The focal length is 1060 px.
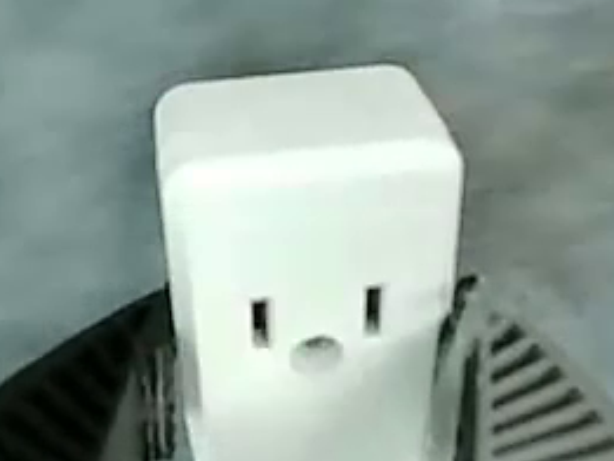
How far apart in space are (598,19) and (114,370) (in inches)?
2.57

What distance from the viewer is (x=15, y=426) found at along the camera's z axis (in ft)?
0.335

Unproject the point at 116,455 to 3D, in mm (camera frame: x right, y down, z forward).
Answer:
(-19, 22, 107)

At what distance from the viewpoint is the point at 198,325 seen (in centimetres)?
11.2

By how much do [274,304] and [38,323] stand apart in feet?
0.118

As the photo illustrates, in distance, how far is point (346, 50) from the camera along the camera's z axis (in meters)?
0.117

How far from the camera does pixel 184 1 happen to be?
11.1 centimetres

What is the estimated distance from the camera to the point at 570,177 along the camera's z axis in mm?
129

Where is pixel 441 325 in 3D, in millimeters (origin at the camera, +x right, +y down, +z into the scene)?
(14, 10, 117)

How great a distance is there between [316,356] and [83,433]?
0.028 m

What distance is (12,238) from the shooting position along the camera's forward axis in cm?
12.4

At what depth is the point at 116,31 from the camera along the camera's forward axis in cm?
11.2

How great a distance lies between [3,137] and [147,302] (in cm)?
2.5

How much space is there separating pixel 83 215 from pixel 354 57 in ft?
0.120

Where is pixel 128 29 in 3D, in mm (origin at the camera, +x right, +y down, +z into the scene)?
(-19, -22, 112)

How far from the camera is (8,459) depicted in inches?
3.86

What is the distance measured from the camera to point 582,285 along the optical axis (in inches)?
5.44

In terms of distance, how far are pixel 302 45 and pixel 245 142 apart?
0.67 inches
